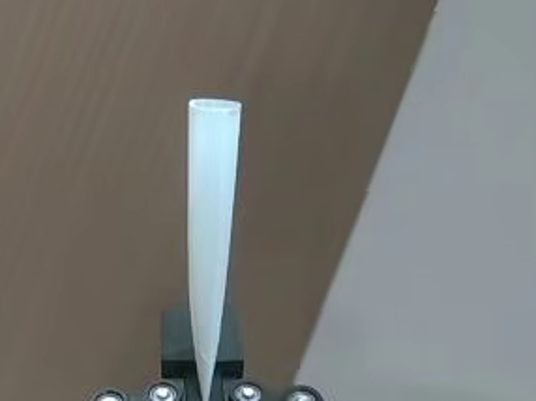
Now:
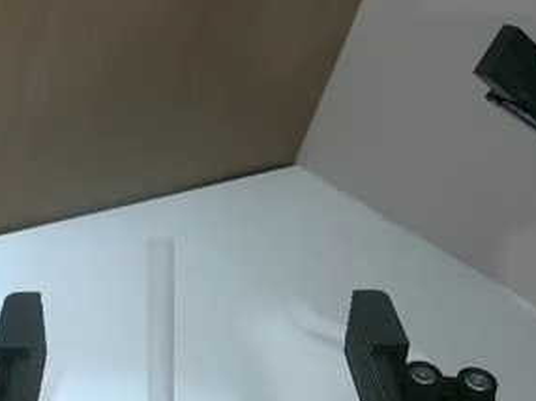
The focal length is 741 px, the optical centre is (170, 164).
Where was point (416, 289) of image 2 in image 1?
out of view
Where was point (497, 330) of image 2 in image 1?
out of view
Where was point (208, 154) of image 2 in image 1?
out of view
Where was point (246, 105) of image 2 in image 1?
out of view
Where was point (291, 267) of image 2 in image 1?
out of view
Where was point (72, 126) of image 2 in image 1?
out of view
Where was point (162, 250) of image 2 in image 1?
out of view
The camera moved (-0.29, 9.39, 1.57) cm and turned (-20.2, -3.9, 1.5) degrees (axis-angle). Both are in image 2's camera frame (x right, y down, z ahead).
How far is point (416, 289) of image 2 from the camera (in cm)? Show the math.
Match in image 1: out of view, so can't triangulate
Depth ~ 70.1 cm
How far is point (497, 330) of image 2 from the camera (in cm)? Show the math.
Match in image 1: out of view, so can't triangulate
Depth ~ 67.6 cm
